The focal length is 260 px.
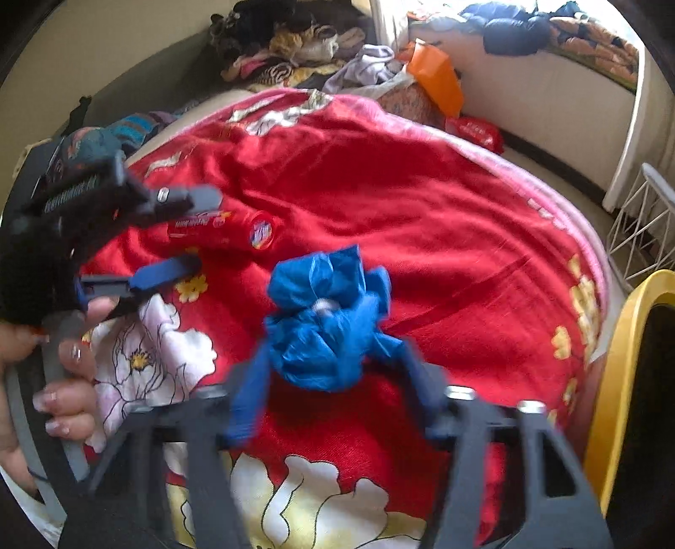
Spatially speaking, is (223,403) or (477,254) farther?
(477,254)

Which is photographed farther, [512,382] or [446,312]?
[446,312]

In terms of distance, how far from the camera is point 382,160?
7.78 inches

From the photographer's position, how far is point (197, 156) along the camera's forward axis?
0.334 metres

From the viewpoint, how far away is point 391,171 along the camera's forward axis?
0.645 feet

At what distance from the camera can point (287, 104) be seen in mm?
415

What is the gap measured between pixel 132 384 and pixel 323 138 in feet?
0.853

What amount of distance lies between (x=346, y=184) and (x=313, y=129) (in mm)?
104

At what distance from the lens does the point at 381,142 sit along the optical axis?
196 millimetres

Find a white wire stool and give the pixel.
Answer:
[644, 220]

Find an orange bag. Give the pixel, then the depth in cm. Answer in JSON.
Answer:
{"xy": [438, 80], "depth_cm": 93.7}

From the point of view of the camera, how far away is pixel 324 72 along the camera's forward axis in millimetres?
1199

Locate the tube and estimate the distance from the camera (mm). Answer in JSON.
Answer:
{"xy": [198, 225], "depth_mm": 167}

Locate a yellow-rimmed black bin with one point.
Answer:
(611, 380)

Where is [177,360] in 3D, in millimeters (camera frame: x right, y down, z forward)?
(-88, 46, 120)

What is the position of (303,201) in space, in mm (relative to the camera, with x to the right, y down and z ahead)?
(-27, -63, 207)

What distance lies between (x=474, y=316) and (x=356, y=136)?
175 millimetres

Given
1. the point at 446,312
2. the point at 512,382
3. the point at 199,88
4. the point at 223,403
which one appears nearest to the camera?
the point at 223,403

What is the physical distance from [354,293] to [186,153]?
453 millimetres

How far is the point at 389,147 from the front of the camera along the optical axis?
0.195 metres

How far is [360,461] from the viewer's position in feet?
0.293

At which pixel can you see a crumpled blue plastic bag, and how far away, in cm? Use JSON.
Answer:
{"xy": [329, 321], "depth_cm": 10.3}
